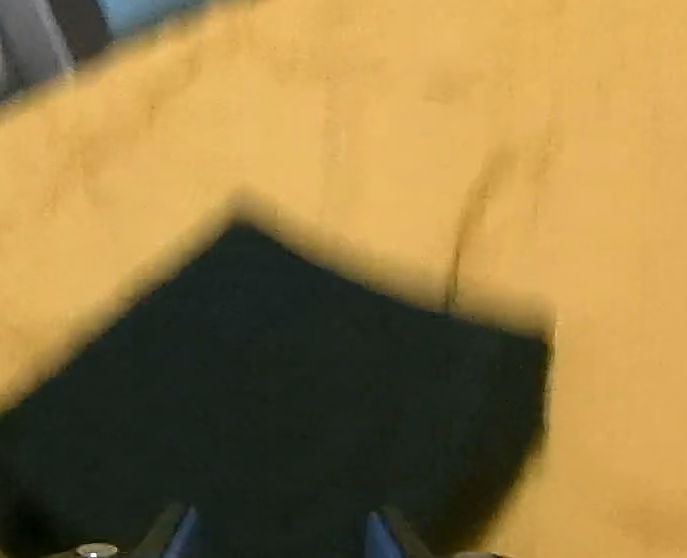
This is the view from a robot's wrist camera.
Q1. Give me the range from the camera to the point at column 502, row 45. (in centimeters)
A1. around 56.9 centimeters

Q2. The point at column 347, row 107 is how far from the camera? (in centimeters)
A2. around 53.8 centimeters

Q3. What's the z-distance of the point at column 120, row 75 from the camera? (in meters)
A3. around 0.650 meters

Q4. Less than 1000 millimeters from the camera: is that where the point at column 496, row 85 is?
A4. yes

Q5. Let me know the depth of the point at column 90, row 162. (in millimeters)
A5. around 576 millimeters

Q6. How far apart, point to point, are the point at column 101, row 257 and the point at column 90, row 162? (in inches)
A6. around 5.5 inches

